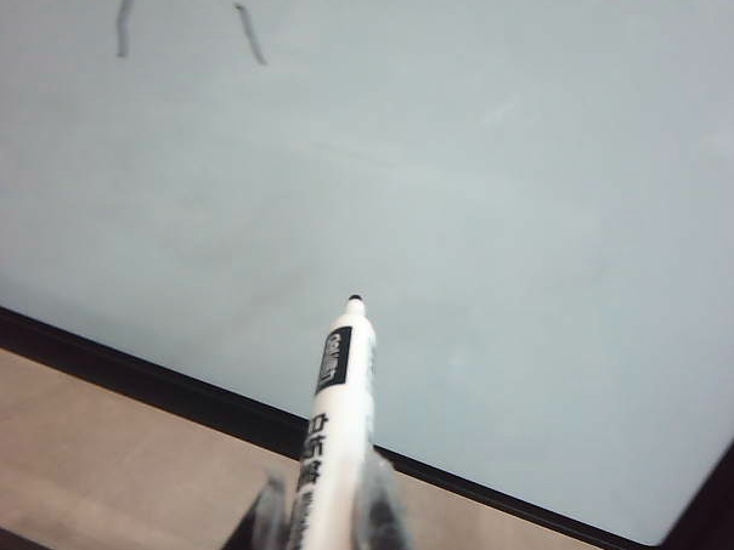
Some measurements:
<question>Give me the range from the camera to pixel (591, 241).
a. 4.9 centimetres
b. 9.0 centimetres
c. 16.3 centimetres
d. 29.7 centimetres</question>
<answer>d. 29.7 centimetres</answer>
<question>is pixel (504, 347) closer than 40 centimetres to the camera
a. Yes
b. No</question>
<answer>a. Yes</answer>
<question>Please tell me the depth of pixel (314, 379) as seen from the camera.
a. 72.4 centimetres
b. 39.4 centimetres
c. 21.5 centimetres
d. 133.0 centimetres</question>
<answer>b. 39.4 centimetres</answer>
<question>Pixel (521, 228) and pixel (397, 351): which one is nearer to the camera?
a. pixel (521, 228)
b. pixel (397, 351)</question>
<answer>a. pixel (521, 228)</answer>
